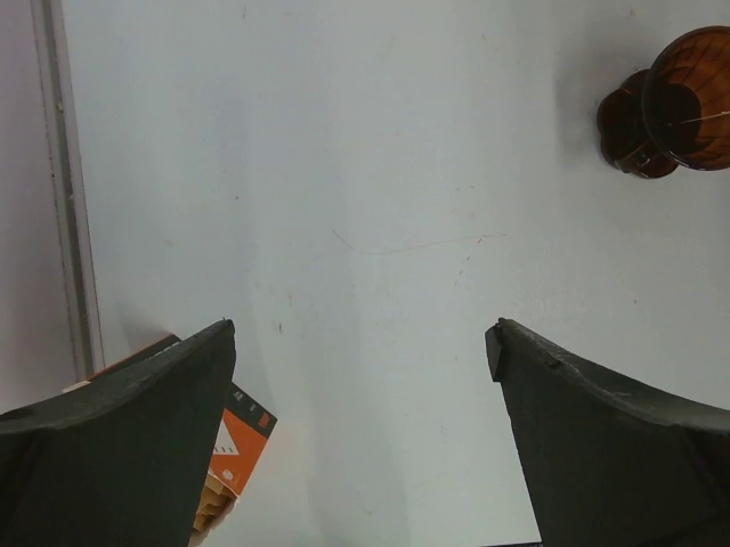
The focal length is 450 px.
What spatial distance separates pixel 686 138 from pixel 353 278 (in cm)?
32.3

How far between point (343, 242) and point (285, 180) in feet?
0.257

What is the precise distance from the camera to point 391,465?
43.5 cm

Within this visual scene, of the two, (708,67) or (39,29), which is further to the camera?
(39,29)

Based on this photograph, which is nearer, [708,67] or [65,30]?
[708,67]

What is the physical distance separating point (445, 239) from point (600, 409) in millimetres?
343

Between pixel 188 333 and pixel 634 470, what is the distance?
412 millimetres

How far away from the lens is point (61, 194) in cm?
43.4

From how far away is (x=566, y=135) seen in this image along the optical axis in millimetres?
412

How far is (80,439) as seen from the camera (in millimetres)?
70

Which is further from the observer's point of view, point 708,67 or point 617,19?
point 617,19

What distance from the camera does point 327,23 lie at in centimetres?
40.1

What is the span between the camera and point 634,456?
7.2 cm

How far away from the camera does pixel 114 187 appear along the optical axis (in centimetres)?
41.1

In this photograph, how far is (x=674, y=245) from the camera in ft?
1.382

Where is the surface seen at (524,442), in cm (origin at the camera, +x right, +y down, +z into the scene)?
(4.3, 4.6, 12.2)

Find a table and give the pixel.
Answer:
(359,336)

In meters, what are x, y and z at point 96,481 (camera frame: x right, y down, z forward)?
(-0.046, 0.034, 0.074)
